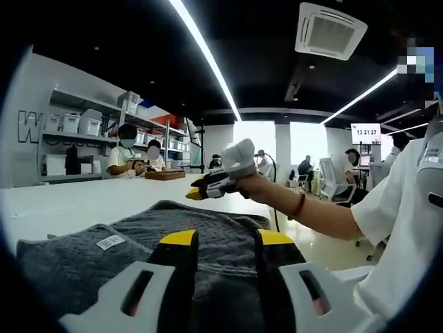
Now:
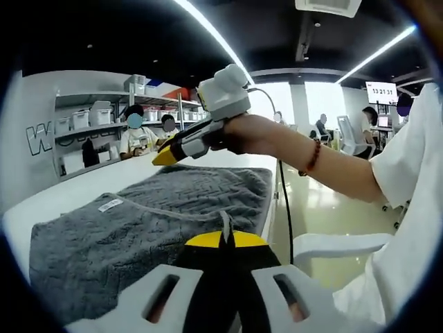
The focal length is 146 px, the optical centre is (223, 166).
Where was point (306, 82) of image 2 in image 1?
[291, 123]
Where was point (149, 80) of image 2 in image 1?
[142, 100]
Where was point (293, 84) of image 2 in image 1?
[278, 124]
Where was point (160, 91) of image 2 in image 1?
[151, 114]
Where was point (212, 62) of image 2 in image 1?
[205, 94]
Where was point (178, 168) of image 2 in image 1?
[173, 206]
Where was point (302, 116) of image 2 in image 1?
[284, 156]
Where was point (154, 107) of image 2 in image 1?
[142, 129]
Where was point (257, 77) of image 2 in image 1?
[246, 114]
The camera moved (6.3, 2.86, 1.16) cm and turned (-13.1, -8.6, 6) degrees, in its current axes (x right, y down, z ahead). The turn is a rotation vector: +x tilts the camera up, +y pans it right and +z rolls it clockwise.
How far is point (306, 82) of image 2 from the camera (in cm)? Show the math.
Same point in image 1: (291, 123)
Lens distortion: too large to triangulate
Depth ~ 443.8 cm
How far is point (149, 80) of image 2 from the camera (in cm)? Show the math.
Same point in image 1: (142, 100)
Lens distortion: too large to triangulate
Depth ~ 306.4 cm
